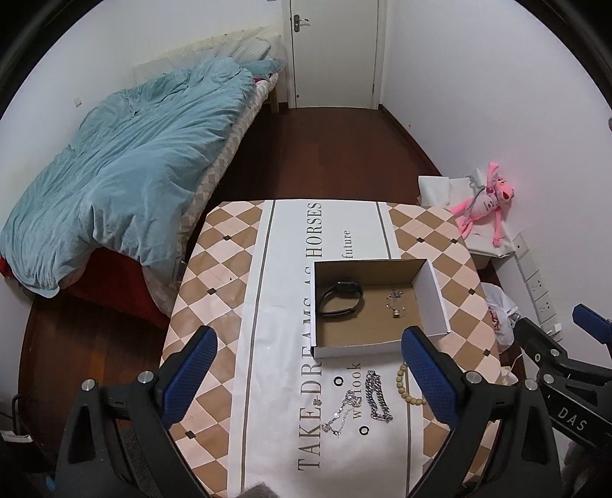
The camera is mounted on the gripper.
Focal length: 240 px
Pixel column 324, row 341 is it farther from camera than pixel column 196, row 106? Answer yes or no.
No.
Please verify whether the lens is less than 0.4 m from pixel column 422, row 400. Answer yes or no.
Yes.
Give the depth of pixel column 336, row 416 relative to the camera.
Depth: 0.261 m.
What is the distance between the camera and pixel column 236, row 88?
Depth: 0.814 m.
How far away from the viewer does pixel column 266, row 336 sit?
Maybe 0.331 m.
